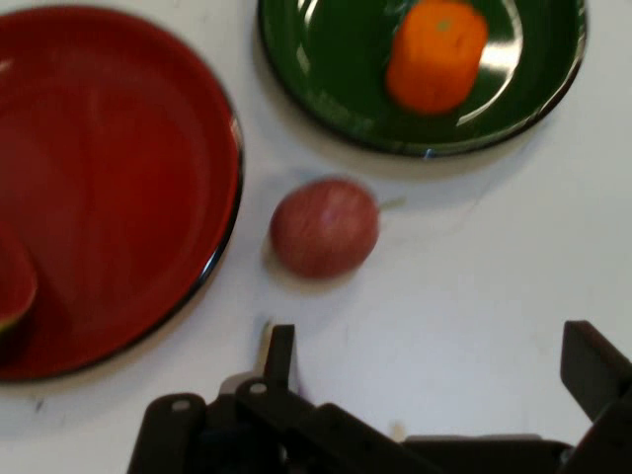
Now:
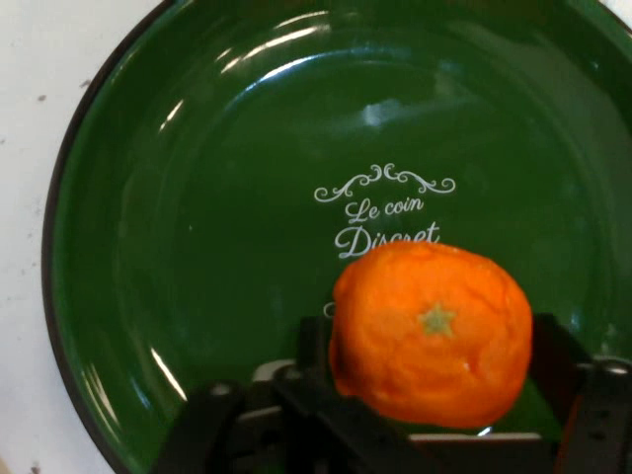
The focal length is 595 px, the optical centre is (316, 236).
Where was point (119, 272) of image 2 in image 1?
[285, 31]
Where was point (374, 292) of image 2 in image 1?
[411, 21]
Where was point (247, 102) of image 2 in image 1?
out of view
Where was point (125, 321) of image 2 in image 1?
[286, 51]
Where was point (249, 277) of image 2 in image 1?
[346, 45]
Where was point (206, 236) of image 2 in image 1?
[326, 26]
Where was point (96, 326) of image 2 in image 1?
[275, 45]
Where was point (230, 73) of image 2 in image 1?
out of view
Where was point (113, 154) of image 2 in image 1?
out of view
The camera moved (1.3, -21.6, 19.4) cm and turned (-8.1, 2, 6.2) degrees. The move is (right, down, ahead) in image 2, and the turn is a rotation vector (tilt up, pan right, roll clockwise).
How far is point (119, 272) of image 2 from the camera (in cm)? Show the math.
Match in image 1: (285, 31)
Lens distortion: small
Without the rotation = (285, 31) rotated by (8.1, -2, -6.2) degrees = (233, -63)
Shift in y = -63 - 272 = -335 px
Pixels from centre = -63 - 236 = -299 px
Depth = (focal length * move down - pixels from centre * move ahead) / shift = (595 * (-21.6) - (-299) * 19.4) / (-335) = (-12852 - (-5800.6)) / (-335) = -7051.4 / (-335) = 21.0 cm
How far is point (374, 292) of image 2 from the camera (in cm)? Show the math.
Match in image 1: (411, 21)
Lens distortion: small
Without the rotation = (411, 21) rotated by (8.1, -2, -6.2) degrees = (365, -87)
Shift in y = -87 - 292 = -379 px
Pixels from centre = -87 - 236 = -323 px
Depth = (focal length * move down - pixels from centre * move ahead) / shift = (595 * (-21.6) - (-323) * 19.4) / (-379) = (-12852 - (-6266.2)) / (-379) = -6585.8 / (-379) = 17.4 cm
